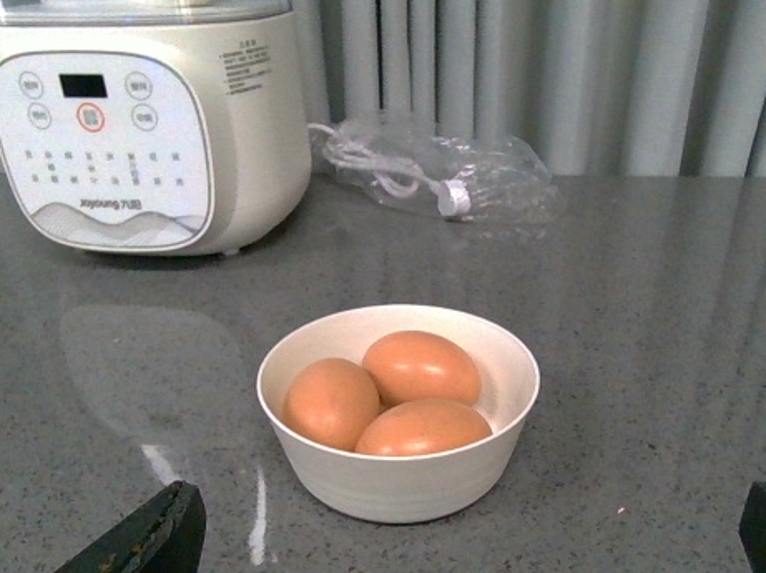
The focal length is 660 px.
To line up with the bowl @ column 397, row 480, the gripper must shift left.
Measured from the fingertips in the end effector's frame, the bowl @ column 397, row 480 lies 1.2 cm left, 8.9 cm down and 10.6 cm forward.
